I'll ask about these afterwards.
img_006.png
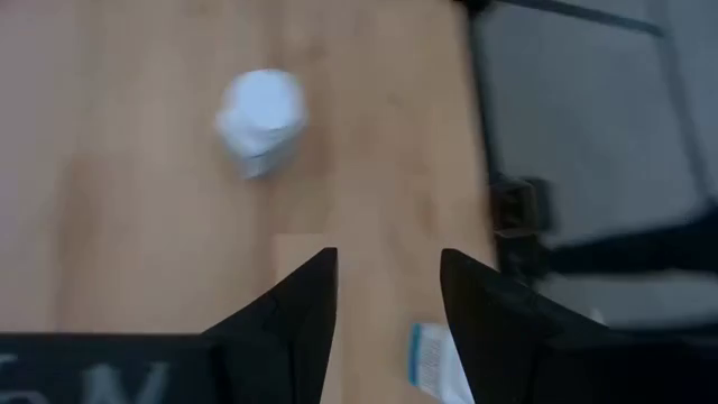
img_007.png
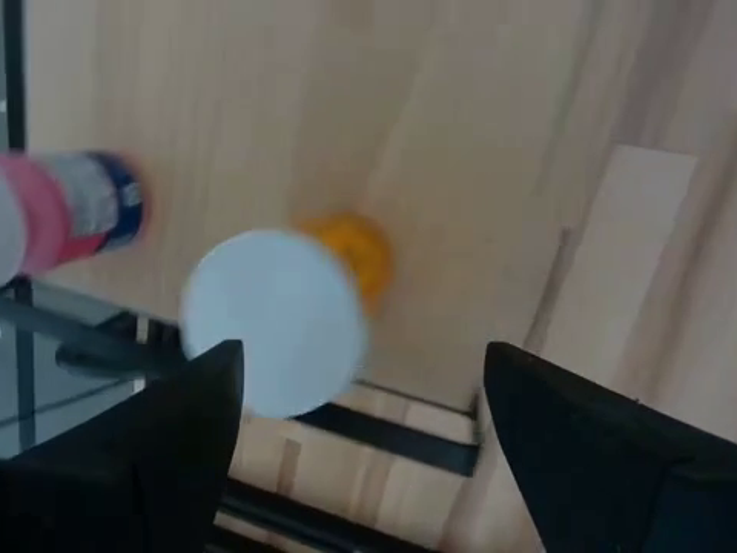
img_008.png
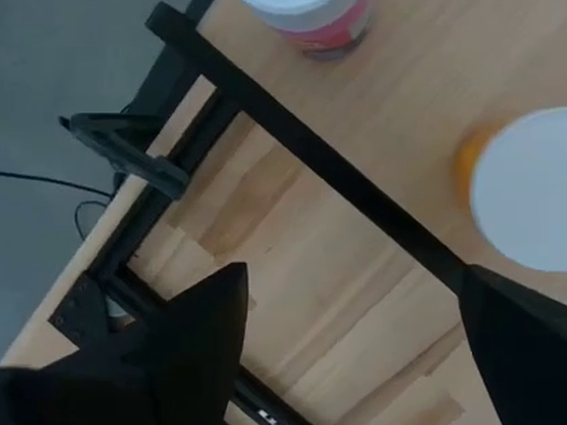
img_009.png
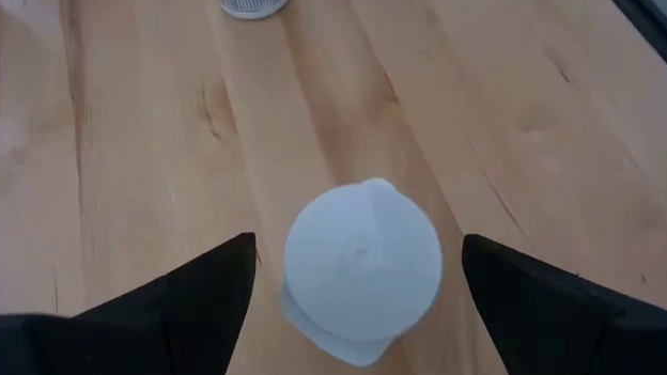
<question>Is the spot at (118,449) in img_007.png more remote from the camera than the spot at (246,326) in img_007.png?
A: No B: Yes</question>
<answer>A: No</answer>
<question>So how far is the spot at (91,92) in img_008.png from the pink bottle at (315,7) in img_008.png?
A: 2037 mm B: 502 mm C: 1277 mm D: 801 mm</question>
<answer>C: 1277 mm</answer>
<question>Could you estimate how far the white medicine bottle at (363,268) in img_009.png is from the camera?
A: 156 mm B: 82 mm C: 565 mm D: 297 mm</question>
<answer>B: 82 mm</answer>
